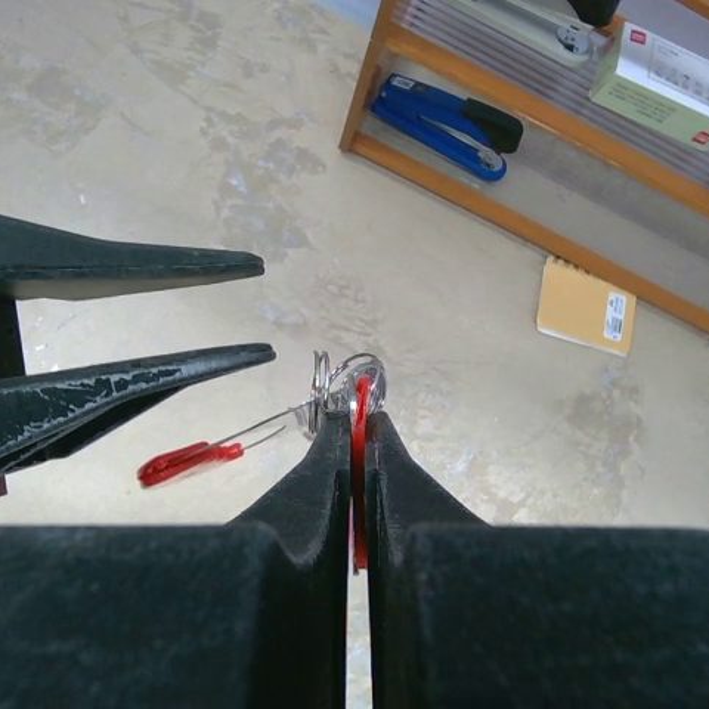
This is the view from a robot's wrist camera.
In the image, going from the blue stapler at column 463, row 129 to the yellow notepad at column 584, row 310, is the direction up or down? -> down
The blue stapler at column 463, row 129 is fixed in place; which horizontal direction should the yellow notepad at column 584, row 310 be shifted to reach it? -> left
